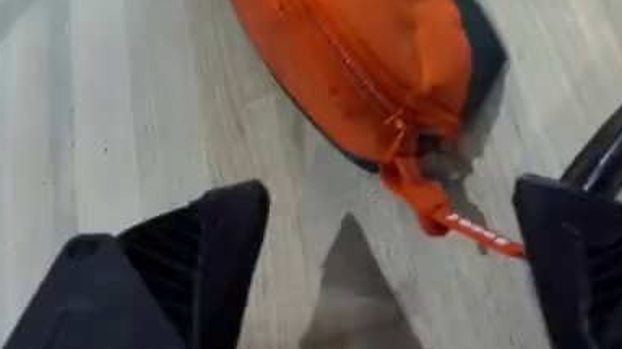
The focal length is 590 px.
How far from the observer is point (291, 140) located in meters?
0.277

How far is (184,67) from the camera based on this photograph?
0.326 meters

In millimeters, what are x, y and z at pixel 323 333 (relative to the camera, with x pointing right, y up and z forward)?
(6, -65, 247)

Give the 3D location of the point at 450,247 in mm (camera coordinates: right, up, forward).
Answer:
(54, -28, 225)

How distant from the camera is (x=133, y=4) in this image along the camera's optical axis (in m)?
0.361

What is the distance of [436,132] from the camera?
203 millimetres

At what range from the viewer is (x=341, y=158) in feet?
0.855

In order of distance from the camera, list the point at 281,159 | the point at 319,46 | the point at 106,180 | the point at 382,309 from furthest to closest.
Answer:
the point at 106,180 → the point at 281,159 → the point at 382,309 → the point at 319,46

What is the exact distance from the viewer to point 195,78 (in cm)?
31.9

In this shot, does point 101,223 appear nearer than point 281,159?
No

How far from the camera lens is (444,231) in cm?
19.2

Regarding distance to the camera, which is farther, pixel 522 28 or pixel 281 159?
pixel 281 159

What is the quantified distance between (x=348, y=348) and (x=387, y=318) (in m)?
0.021

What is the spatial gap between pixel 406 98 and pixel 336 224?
0.083 m

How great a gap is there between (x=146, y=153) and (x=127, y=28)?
84 millimetres

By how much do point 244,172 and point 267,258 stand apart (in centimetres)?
4.4

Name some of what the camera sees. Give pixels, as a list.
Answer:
- orange zipper pull cord (453, 218)

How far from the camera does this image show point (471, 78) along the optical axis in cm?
21.6
